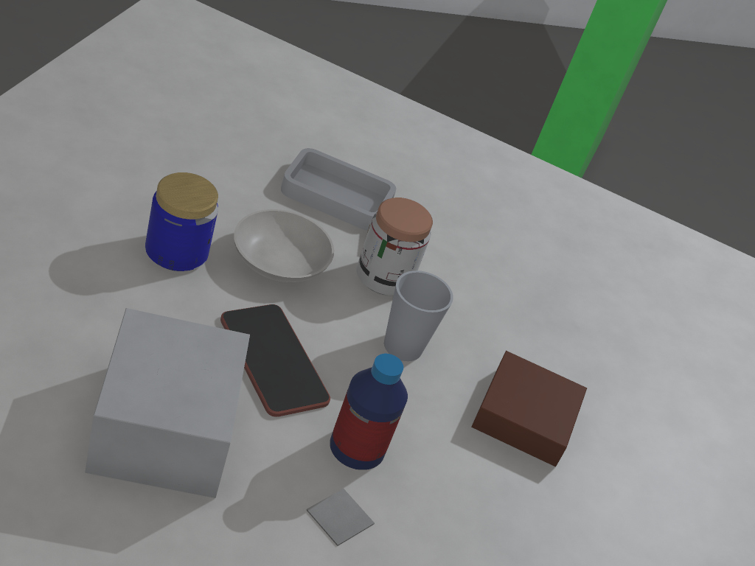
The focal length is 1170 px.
Q: How far into the scene is point (x=123, y=255), counting from the camera (feet)?
A: 4.5 feet
Q: Looking at this photo, what's the depth of the phone at (x=277, y=361) (feet)?
A: 4.2 feet
Q: I want to know how far the jar at (x=394, y=244) is from the camera. In feet, please.
A: 4.5 feet
